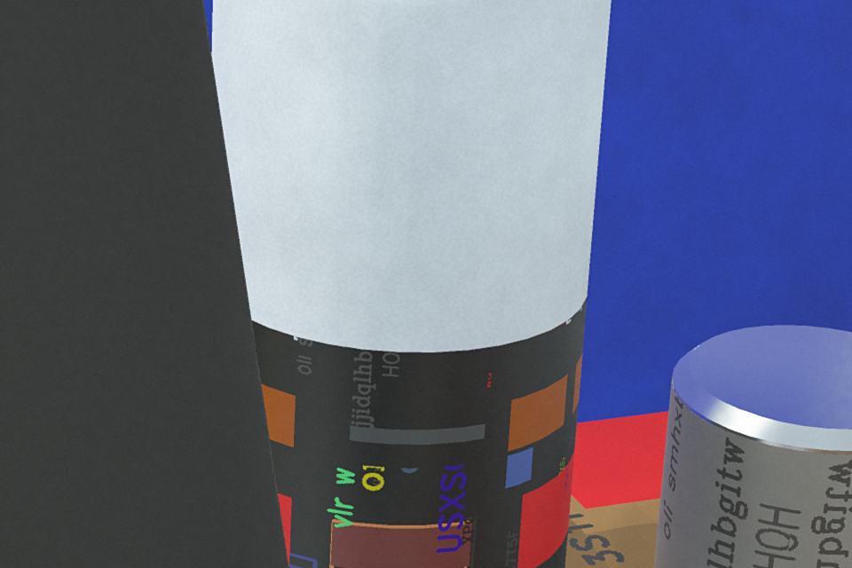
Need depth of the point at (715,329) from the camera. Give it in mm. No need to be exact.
1184

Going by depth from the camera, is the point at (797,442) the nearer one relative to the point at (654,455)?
Yes.

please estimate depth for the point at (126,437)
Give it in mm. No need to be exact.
297

